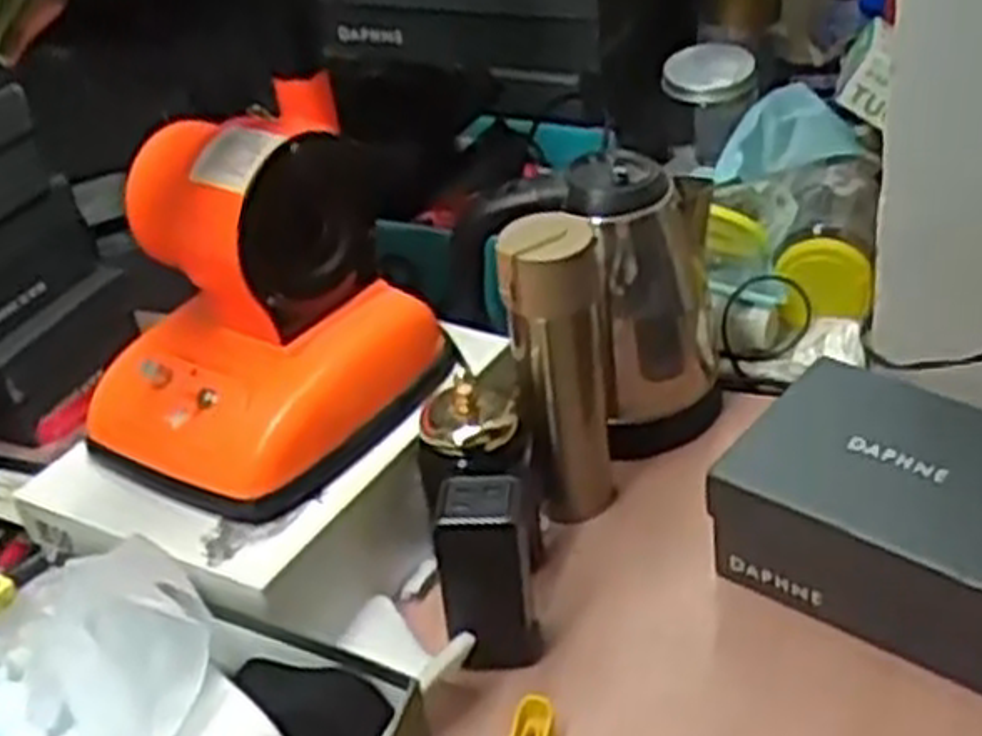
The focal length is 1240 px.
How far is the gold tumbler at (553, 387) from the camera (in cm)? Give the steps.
Opposite edges: (543, 213), (570, 524)
Actual size ≈ 22.9 cm
Size in the image = √((570 − 543)² + (524 − 213)²) = 312 px
Depth = focal length × actual size ÷ size in the image = 1240 × 22.9 ÷ 312 = 91.0 cm
